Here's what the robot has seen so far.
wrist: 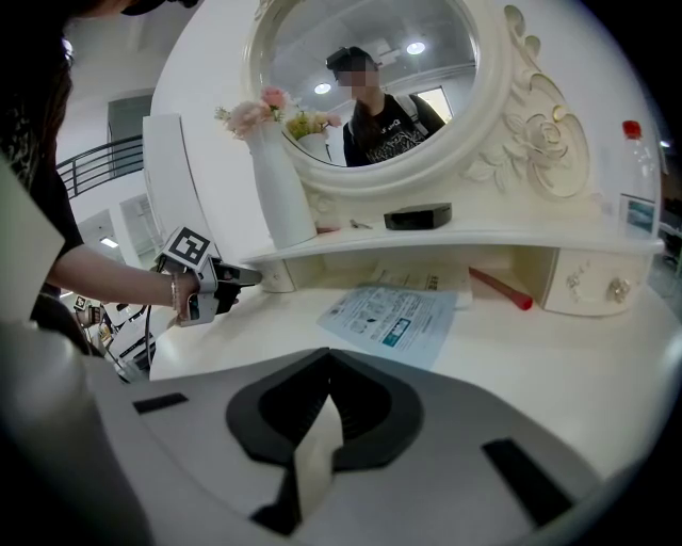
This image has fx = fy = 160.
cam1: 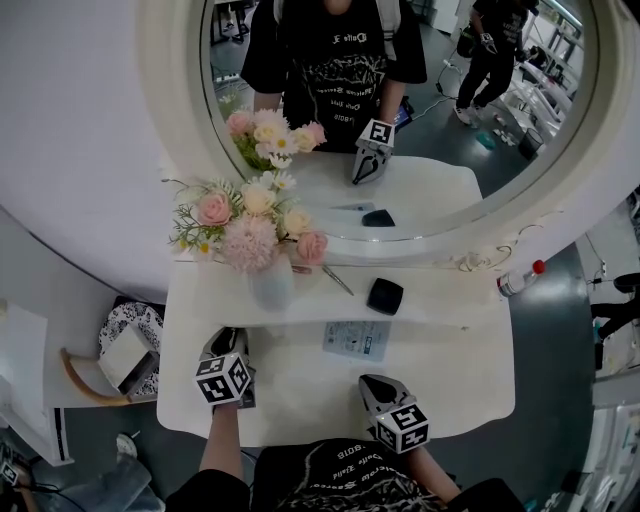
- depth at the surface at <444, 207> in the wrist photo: 15.7 cm
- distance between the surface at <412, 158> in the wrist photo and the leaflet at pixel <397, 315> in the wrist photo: 21.3 cm
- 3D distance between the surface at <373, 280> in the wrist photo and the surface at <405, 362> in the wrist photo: 15.4 cm
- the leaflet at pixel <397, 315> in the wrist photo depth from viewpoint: 17.8 cm
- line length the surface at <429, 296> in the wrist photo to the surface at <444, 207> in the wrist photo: 10.9 cm
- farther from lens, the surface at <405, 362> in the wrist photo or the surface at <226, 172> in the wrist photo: the surface at <226, 172> in the wrist photo
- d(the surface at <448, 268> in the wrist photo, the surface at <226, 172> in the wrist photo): 77.1 cm
